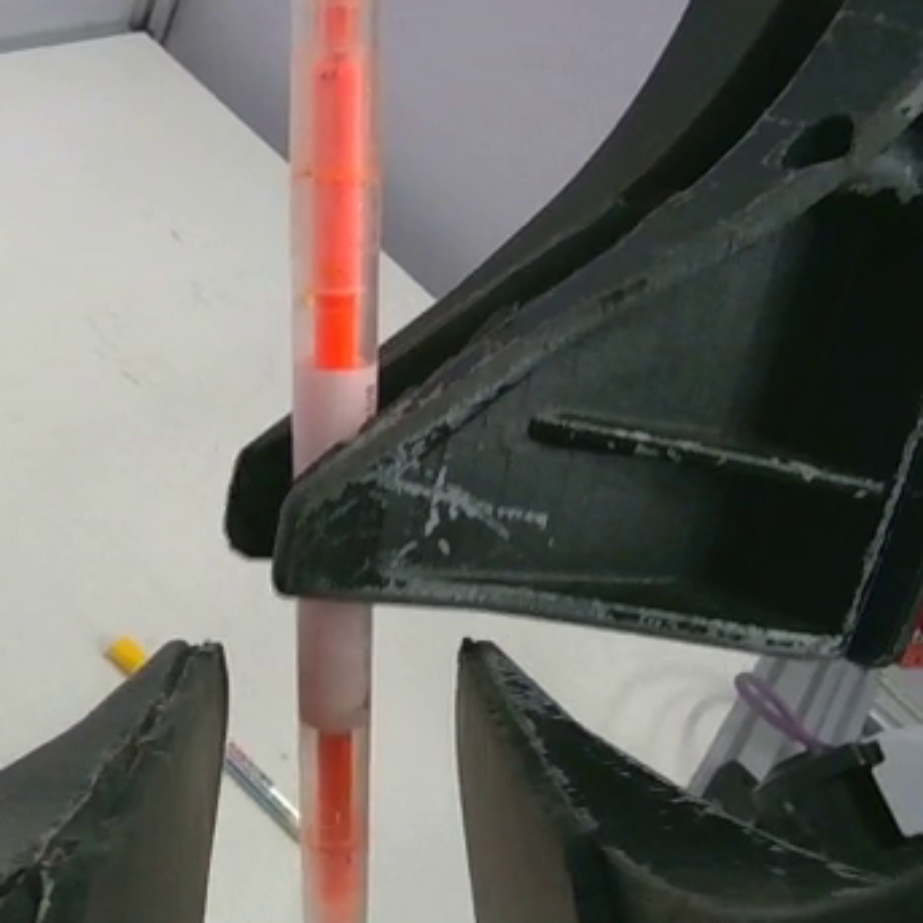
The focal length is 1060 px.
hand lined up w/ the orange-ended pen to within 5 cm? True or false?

false

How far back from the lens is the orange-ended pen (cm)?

11.2 cm

